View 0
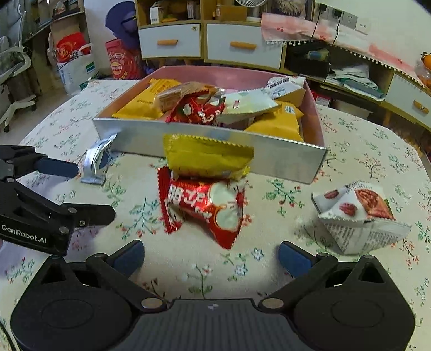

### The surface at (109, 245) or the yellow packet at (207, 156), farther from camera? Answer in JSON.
{"answer": "surface at (109, 245)"}

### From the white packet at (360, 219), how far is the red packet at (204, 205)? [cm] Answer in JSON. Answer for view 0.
{"answer_cm": 11.1}

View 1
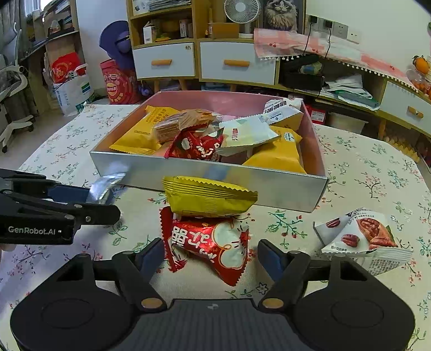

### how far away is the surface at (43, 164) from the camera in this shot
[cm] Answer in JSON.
{"answer_cm": 28.1}

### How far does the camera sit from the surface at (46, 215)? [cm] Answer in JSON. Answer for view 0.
{"answer_cm": 10.0}

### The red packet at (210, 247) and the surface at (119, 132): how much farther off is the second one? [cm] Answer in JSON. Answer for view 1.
{"answer_cm": 12.2}

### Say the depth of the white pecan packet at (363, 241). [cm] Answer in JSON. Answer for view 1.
{"answer_cm": 11.5}

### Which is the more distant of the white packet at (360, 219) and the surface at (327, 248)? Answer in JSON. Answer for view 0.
{"answer": "surface at (327, 248)"}

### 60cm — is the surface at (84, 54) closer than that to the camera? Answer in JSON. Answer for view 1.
{"answer": false}

